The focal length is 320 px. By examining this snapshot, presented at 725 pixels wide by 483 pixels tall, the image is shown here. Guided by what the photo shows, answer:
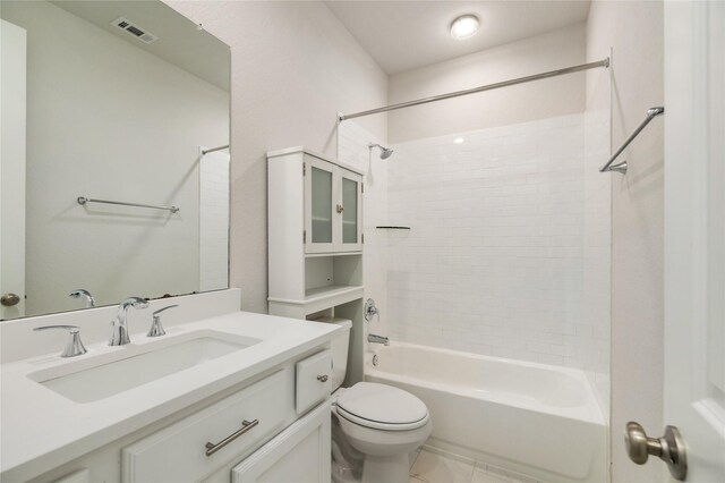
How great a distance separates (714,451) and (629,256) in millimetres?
1052

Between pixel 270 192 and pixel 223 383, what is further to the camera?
pixel 270 192

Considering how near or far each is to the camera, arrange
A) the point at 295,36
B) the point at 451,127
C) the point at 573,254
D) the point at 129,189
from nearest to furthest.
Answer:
the point at 129,189, the point at 295,36, the point at 573,254, the point at 451,127

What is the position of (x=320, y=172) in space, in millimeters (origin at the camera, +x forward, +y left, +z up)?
(1588, 212, 342)

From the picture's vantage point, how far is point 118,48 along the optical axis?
3.40 feet

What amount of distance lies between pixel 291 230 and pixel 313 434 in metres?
0.83

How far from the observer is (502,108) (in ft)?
7.81

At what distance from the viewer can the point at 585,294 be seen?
6.82 feet

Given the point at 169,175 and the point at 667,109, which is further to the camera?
the point at 169,175

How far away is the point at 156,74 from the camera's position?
114cm

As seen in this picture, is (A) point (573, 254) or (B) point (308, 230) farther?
(A) point (573, 254)

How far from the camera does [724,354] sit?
34 centimetres

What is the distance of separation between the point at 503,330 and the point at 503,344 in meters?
0.10

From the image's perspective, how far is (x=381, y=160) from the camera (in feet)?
8.73

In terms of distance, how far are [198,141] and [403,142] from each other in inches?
72.6

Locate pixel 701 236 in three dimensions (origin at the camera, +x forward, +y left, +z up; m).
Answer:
(0.39, -0.42, 0.01)

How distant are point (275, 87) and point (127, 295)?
1162mm

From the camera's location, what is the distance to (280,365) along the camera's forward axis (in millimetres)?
904

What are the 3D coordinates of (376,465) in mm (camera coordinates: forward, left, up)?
(1528, -68, -1076)

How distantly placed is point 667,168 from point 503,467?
183 cm

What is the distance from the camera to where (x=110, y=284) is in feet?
3.31

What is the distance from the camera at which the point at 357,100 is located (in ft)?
7.75

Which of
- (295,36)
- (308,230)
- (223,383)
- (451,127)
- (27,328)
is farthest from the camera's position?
(451,127)
